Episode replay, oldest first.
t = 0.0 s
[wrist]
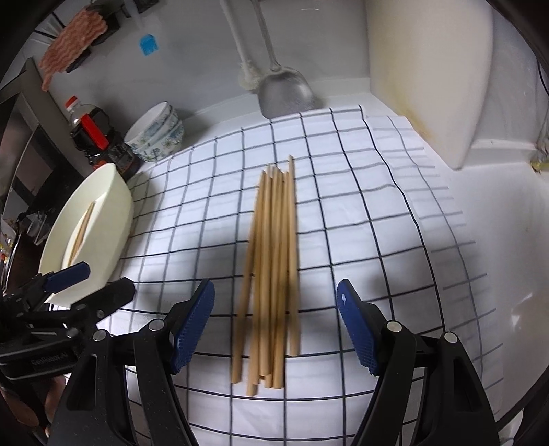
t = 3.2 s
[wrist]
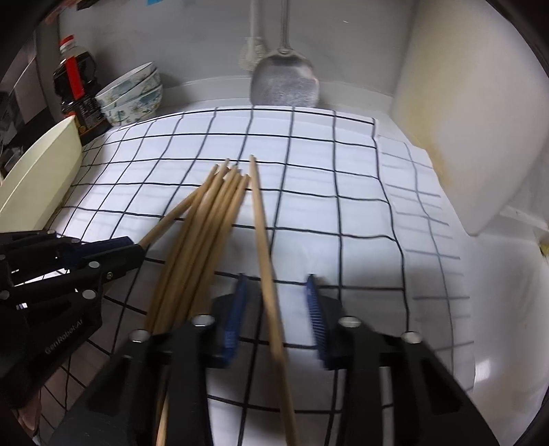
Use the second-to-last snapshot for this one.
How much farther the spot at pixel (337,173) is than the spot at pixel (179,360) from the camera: 0.175 meters.
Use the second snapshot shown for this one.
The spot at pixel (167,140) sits 0.213 meters from the camera.
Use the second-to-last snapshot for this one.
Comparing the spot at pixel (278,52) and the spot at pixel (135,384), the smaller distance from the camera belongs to the spot at pixel (135,384).
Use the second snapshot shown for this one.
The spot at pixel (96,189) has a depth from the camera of 0.180 meters.
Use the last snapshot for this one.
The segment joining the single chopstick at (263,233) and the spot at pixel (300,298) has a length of 0.051 meters.
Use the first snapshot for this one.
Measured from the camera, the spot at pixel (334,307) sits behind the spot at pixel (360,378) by 0.038 meters.
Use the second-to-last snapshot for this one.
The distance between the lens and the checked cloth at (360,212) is 0.204 meters.
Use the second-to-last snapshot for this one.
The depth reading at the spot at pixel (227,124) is 0.388 meters.
